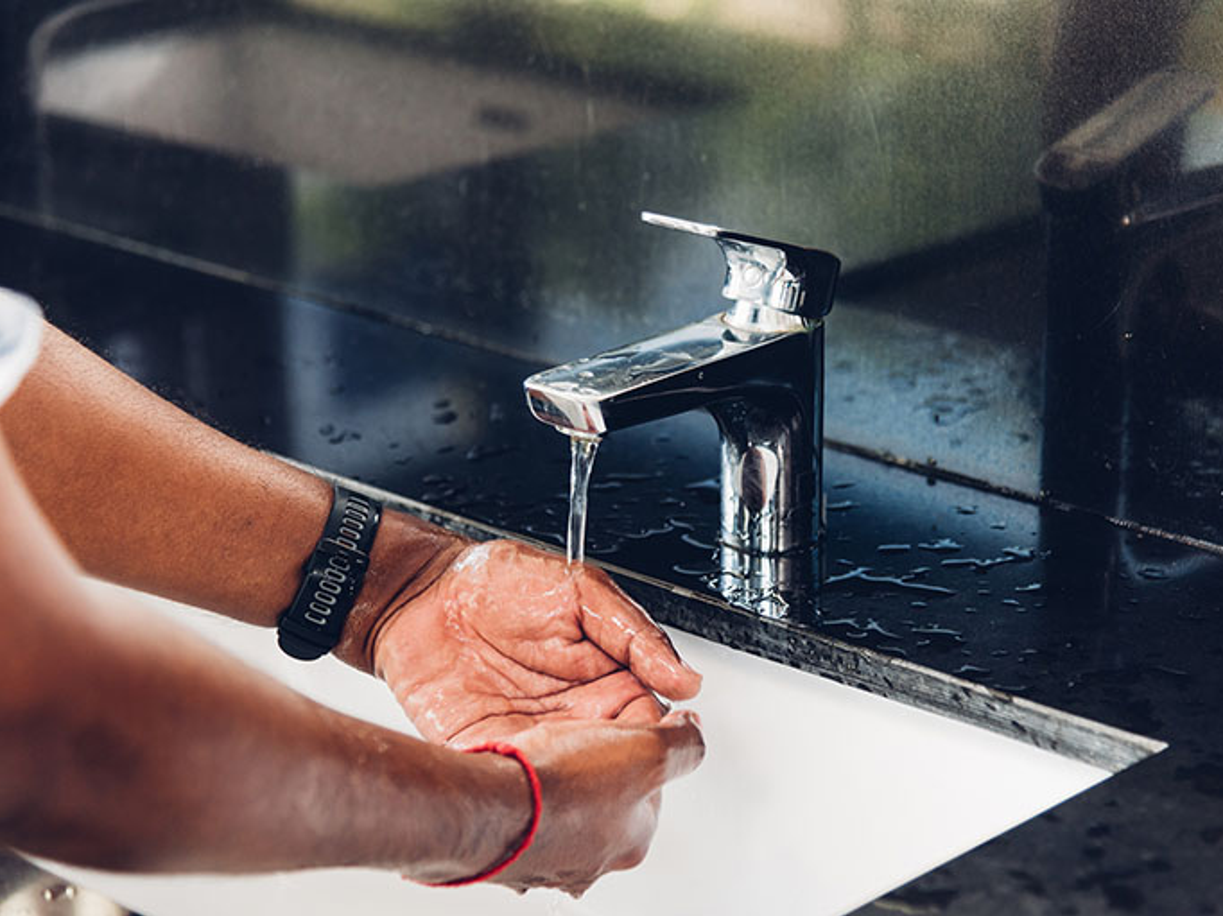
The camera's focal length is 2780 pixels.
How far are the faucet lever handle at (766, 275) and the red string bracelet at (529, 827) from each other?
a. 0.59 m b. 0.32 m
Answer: b
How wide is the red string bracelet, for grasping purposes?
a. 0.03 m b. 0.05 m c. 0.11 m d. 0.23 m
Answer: b
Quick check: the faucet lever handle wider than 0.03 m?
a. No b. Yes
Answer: b
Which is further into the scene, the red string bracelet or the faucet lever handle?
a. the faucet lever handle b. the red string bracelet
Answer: a
